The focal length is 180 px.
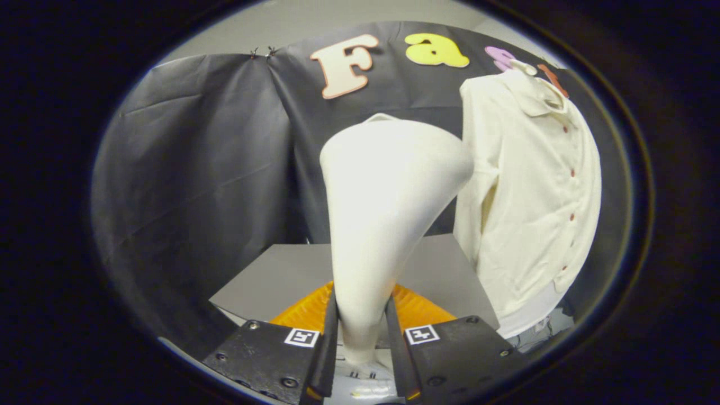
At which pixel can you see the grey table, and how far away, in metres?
[281,275], 0.339 metres

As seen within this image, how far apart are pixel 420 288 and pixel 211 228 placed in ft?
1.927

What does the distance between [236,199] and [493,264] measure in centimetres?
68.4

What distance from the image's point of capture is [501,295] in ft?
0.809

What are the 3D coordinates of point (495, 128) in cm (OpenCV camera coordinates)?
(20.3, -14.4, 20.2)

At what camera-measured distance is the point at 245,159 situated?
488 mm

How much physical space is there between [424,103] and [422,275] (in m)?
0.572

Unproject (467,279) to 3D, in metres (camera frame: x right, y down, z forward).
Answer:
(0.164, 0.127, 0.238)

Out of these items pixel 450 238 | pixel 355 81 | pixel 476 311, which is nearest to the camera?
pixel 476 311

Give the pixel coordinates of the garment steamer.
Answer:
(387, 214)

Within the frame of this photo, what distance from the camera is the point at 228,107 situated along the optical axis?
411 mm

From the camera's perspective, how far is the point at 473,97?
0.682 feet

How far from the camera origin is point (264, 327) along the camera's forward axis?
0.197 ft

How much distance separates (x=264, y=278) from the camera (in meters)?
0.328

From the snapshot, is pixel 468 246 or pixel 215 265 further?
pixel 215 265

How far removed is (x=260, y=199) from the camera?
0.530 meters

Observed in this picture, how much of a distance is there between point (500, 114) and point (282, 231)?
26.98 inches

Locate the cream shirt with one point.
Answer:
(529, 197)

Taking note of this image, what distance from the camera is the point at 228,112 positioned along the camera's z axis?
41.7 centimetres

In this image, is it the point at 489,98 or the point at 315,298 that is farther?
the point at 489,98
